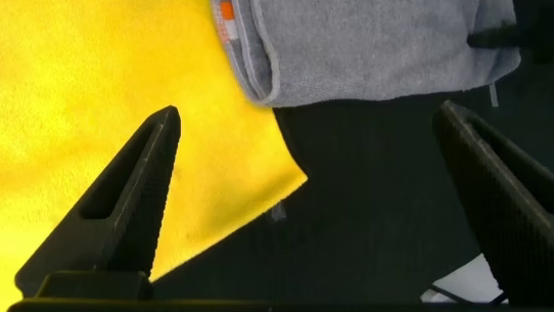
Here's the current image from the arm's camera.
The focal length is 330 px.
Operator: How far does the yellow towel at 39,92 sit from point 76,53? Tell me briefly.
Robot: ~3.4 cm
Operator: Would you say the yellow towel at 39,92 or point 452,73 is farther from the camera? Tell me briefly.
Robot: Point 452,73 is further.
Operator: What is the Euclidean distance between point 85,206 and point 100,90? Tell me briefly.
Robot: roughly 16.0 cm
